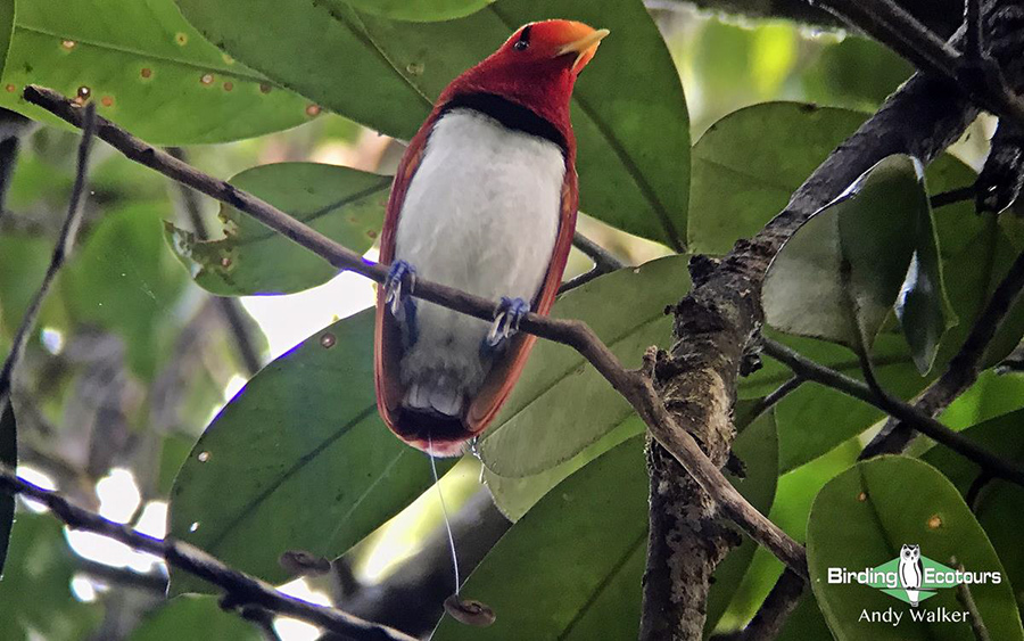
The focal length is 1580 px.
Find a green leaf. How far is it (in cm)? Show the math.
Pixel: (297, 460)
Endpoints: (172, 590), (372, 312)
Apparent span = sqrt((372 - 172)^2 + (590 - 312)^2) = 342 px
Physical span ≈ 12.2 cm
Distance = focal length * physical span / apparent span = 1580 * 12.2 / 342 = 56.4 cm
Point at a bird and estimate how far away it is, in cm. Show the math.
Pixel: (477, 235)
Endpoints: (415, 446), (542, 23)
Apparent span = sqrt((542 - 415)^2 + (446 - 23)^2) = 442 px
Physical span ≈ 16.6 cm
Distance = focal length * physical span / apparent span = 1580 * 16.6 / 442 = 59.3 cm
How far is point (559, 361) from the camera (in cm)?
56.0
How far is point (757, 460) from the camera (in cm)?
53.0
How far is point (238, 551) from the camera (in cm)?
55.1
